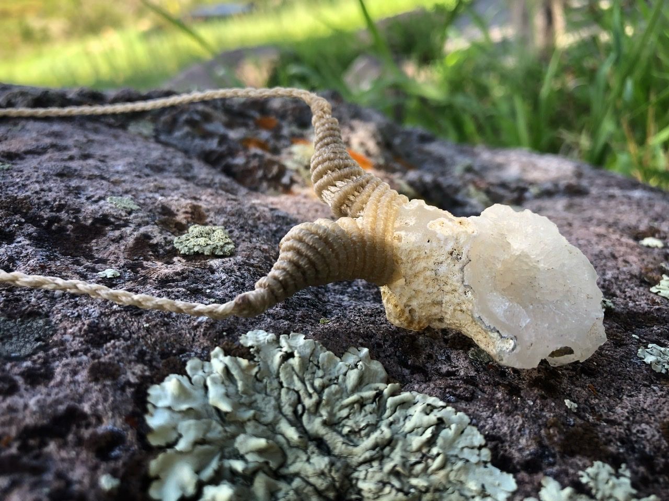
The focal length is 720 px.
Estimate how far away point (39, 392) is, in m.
0.108
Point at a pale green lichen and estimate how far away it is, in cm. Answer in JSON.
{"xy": [205, 241], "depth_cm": 14.9}
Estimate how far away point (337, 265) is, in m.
0.126
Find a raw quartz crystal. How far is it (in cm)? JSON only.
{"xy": [496, 284], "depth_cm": 12.6}
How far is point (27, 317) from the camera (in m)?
0.120
